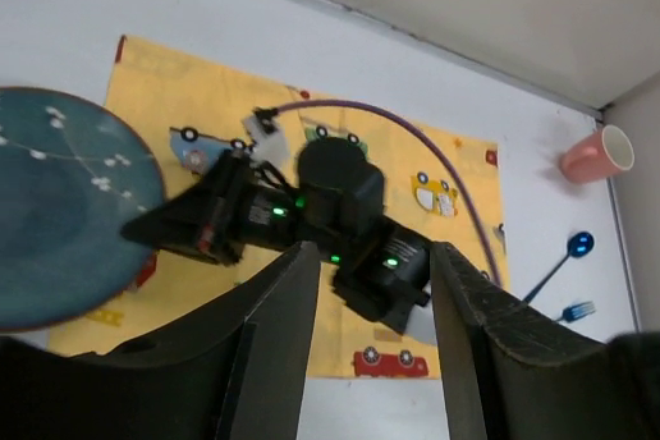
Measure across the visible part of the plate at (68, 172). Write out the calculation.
True span ≈ 20.9 cm
Opposite edges: (71, 96), (71, 317)
Apparent span = 317 − 96 = 221 px
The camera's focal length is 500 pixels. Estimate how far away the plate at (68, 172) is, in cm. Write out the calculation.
Depth = focal length × true span ÷ apparent span = 500 × 20.9 ÷ 221 = 47.3 cm
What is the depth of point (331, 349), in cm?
57.4
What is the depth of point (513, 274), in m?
0.76
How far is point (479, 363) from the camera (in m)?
0.07
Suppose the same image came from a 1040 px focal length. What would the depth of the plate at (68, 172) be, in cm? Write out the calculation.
Depth = focal length × true span ÷ apparent span = 1040 × 20.9 ÷ 221 = 98.4 cm
